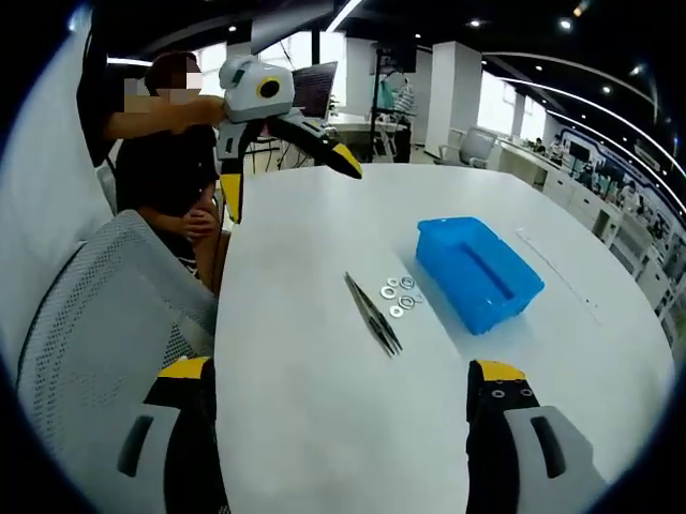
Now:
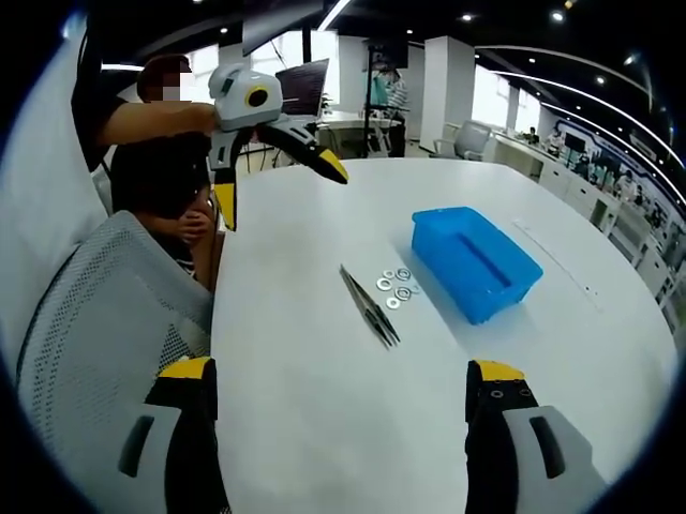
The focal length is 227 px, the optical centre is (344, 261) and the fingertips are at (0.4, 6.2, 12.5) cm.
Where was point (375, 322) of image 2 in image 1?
[379, 330]
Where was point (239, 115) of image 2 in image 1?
[250, 106]
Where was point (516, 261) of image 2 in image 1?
[518, 273]
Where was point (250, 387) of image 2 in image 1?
[251, 389]
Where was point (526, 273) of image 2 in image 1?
[528, 285]
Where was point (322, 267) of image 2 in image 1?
[325, 271]
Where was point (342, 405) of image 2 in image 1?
[344, 409]
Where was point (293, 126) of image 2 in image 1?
[304, 120]
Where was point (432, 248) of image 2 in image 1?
[436, 258]
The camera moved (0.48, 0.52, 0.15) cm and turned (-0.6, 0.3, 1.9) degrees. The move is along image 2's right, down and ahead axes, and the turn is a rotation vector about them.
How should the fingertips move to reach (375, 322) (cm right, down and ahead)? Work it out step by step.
Match in image 1: (379, 330)
Lens distortion: small
Without the rotation = (379, 330) rotated by (0.6, -0.3, -1.9) degrees = (380, 326)
Shift in x = 380 - 375 = 5 px, too small to triangulate
Depth by eye ≈ 22.3 cm
Right of the camera ≈ 3.2 cm
Down from the camera ≈ 6.2 cm
Offset = (right, down, depth) - fingertips = (3.2, 6.2, 22.3) - (0.4, 6.2, 12.5) = (2.8, 0.0, 9.8) cm
Is that point where the fingertips would close? no
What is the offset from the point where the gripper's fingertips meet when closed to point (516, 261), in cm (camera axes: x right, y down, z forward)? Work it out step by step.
Match in image 1: (518, 273)
Lens distortion: too large to triangulate
Depth by eye ≈ 24.4 cm
Right of the camera ≈ 23.4 cm
Down from the camera ≈ 0.1 cm
Offset = (right, down, depth) - fingertips = (23.4, 0.1, 24.4) - (0.4, 6.2, 12.5) = (23.0, -6.1, 11.9) cm
Is that point where the fingertips would close? no
